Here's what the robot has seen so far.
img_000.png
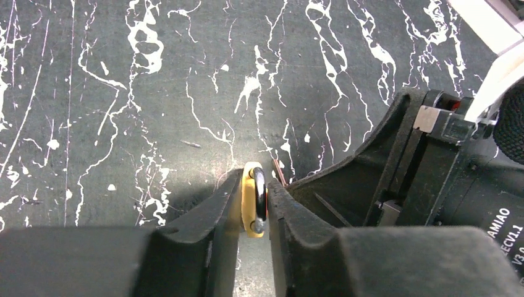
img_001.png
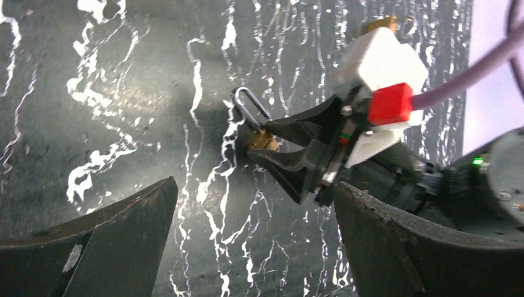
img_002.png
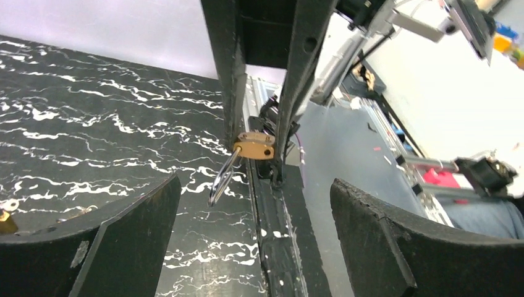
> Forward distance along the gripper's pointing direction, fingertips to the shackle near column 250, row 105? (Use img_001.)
5.8 inches
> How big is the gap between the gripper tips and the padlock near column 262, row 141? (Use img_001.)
5.9 inches
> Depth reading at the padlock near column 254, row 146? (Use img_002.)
7.6 inches
